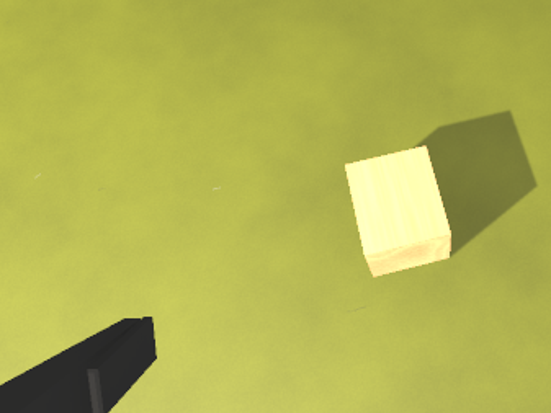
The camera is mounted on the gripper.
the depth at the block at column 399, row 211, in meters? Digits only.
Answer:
0.207
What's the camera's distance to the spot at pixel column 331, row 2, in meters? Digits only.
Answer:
0.286
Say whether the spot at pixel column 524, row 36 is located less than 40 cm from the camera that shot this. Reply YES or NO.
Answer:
YES
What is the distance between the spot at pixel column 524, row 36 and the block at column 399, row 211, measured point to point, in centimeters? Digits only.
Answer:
11.7
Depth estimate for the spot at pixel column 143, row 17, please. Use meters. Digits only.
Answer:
0.308
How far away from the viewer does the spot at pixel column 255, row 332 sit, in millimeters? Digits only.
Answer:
237
